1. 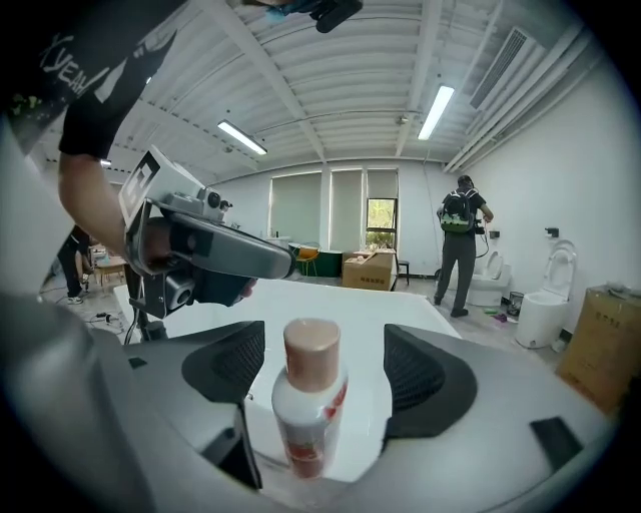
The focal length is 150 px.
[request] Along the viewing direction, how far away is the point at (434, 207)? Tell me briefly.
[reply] 2.82 m or so.
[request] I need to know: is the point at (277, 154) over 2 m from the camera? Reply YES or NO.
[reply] YES
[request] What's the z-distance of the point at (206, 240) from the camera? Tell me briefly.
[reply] Roughly 0.11 m.
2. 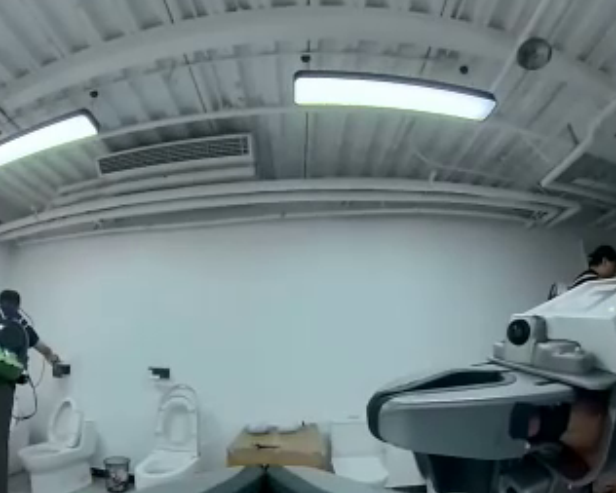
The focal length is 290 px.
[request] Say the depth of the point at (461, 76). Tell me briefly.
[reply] 1.90 m from the camera.
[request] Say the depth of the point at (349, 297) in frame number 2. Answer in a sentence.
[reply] The point at (349, 297) in frame number 2 sits about 2.57 m away.
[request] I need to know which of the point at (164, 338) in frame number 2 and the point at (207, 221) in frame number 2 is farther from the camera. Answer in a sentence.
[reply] The farther one is the point at (207, 221) in frame number 2.
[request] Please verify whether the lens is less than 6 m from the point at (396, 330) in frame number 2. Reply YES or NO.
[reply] YES
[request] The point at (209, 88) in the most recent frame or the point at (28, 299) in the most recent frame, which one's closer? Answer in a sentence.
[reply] The point at (209, 88) in the most recent frame is nearer.
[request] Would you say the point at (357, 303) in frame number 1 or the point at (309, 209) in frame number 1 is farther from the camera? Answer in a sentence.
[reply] The point at (309, 209) in frame number 1 is more distant.
